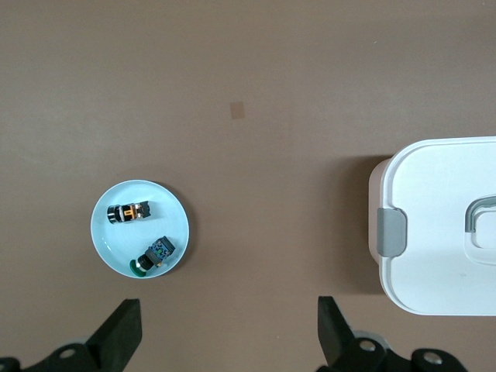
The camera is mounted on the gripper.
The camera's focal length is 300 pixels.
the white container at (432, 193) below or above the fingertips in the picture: Above
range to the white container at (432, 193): 385 mm
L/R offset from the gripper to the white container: Right: 245 mm
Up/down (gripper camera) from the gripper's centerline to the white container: Up
